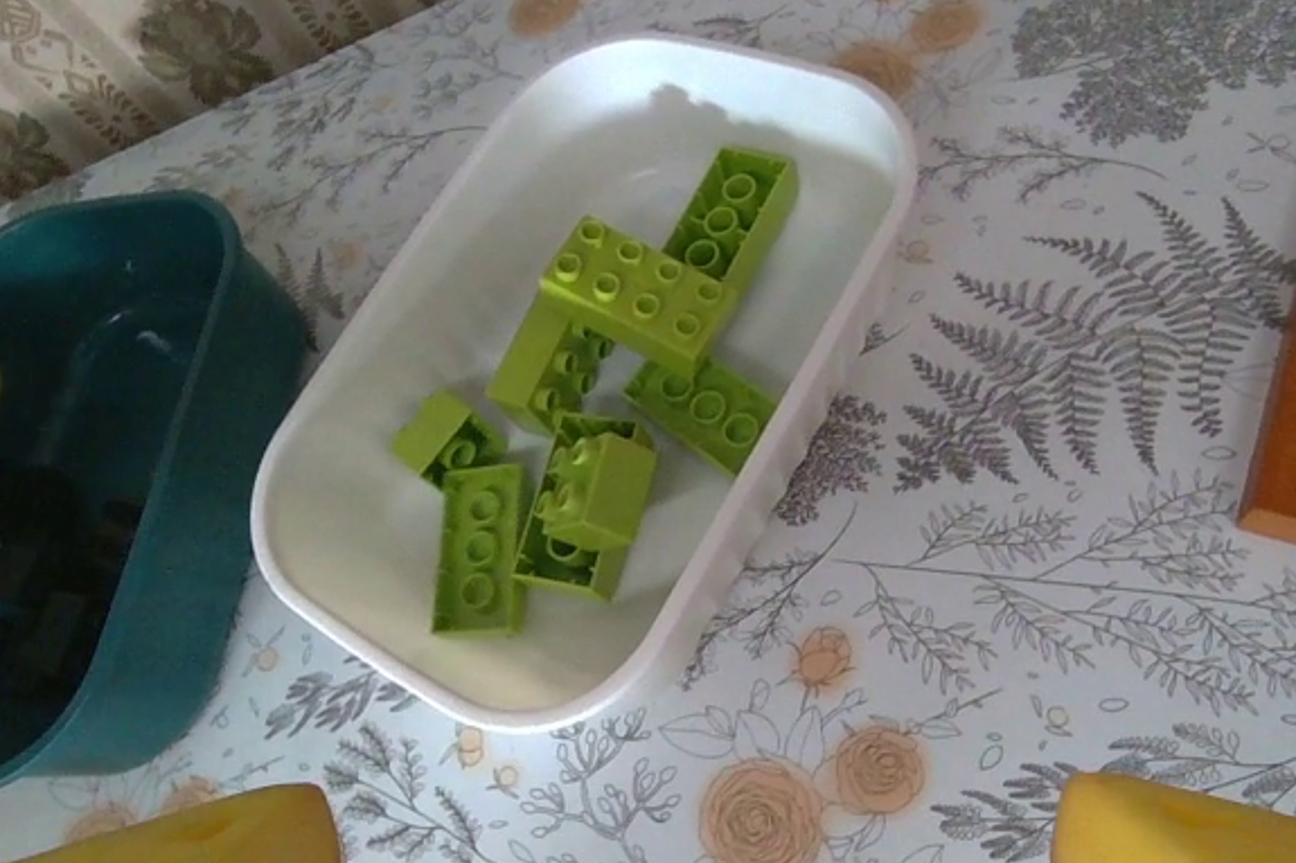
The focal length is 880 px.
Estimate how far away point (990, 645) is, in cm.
28.0
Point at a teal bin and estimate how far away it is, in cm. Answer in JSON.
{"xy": [145, 343], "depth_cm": 43.1}
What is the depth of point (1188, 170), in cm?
32.2
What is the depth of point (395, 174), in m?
0.433
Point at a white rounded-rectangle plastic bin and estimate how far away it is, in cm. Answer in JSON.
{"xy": [616, 131], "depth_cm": 36.2}
